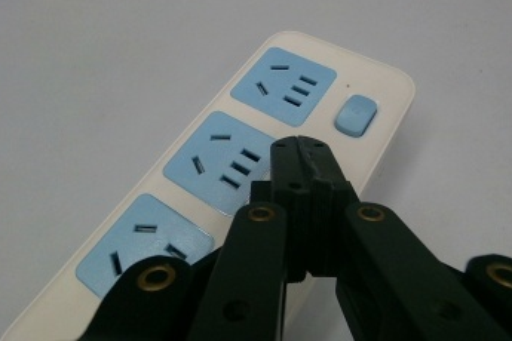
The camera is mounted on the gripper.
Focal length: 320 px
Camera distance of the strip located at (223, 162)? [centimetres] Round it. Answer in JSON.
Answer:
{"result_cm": 12}
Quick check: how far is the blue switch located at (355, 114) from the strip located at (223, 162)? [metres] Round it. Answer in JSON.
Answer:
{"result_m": 0.05}
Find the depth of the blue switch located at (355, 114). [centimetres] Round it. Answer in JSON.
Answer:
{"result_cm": 12}
